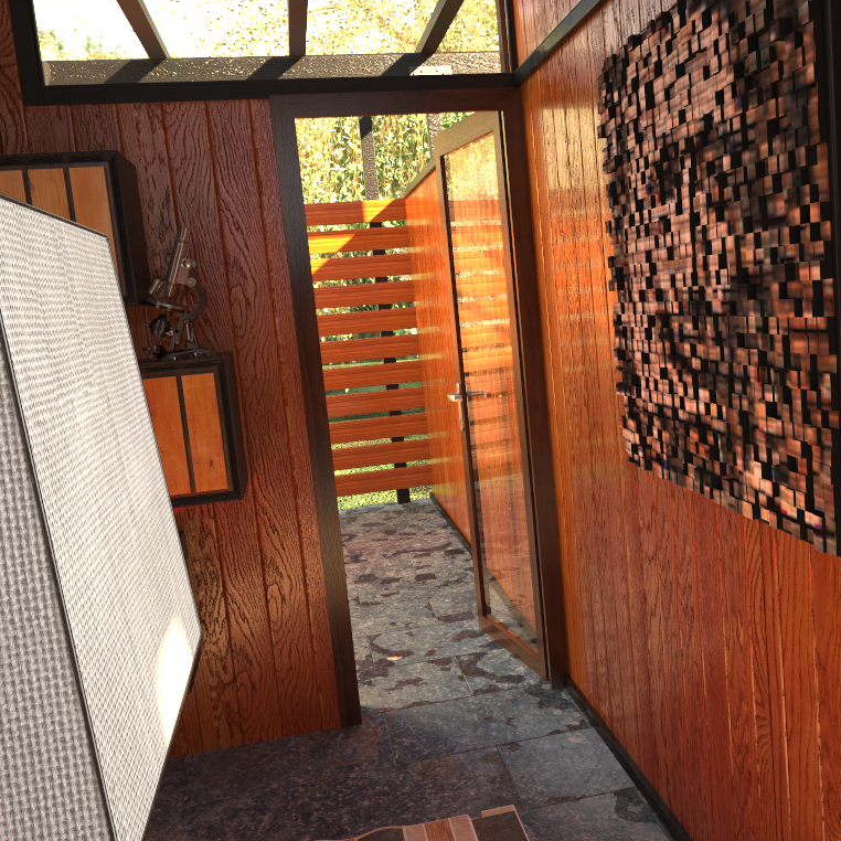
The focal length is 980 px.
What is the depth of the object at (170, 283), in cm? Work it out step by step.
Endpoints: (181, 226), (191, 359)
True size ≈ 35.8 cm
Size in the image = √((191 − 181)² + (359 − 226)²) = 133 px
Depth = focal length × true size ÷ size in the image = 980 × 35.8 ÷ 133 = 263.8 cm
